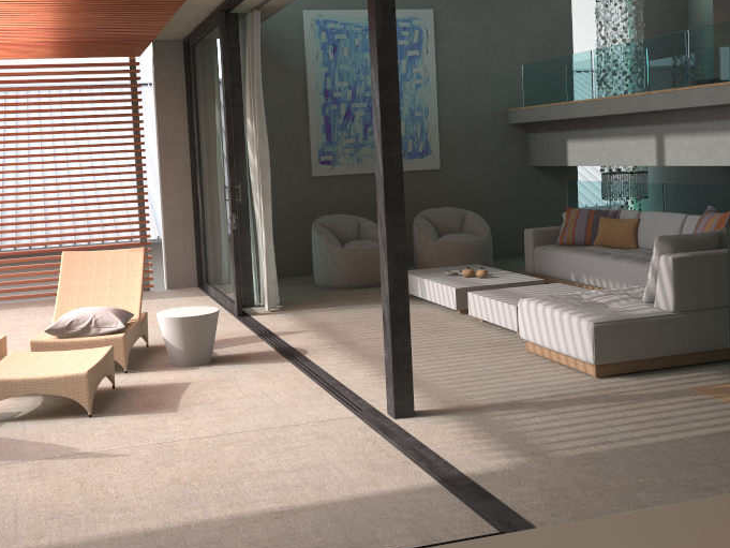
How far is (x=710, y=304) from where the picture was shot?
632 cm

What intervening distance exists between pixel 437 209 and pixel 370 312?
283cm

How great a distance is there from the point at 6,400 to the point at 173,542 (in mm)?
2918

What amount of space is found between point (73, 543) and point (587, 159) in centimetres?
870

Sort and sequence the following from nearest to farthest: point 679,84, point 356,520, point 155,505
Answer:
point 356,520 → point 155,505 → point 679,84

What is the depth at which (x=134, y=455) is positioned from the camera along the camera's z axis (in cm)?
505

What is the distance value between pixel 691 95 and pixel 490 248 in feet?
9.72

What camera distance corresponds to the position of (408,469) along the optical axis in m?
4.67

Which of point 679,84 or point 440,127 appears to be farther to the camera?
point 440,127

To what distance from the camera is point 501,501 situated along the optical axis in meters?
4.16

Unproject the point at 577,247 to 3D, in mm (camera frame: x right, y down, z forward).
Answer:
(2232, -288, 10080)

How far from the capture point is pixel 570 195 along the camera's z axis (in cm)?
1275

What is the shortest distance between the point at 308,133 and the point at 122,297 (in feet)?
15.1

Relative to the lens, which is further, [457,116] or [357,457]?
[457,116]

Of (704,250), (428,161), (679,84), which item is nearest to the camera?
(704,250)

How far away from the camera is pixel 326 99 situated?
11.7m

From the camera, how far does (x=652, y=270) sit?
645 cm

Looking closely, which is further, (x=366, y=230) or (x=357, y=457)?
(x=366, y=230)

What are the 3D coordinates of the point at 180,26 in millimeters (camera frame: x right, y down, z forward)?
(-1971, -2645, 9910)

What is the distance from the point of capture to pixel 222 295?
9793 mm

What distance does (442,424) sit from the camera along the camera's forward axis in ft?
17.4

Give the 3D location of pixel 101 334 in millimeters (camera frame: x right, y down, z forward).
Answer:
(-1948, 442, 6973)

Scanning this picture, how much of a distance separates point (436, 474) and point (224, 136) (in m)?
5.37
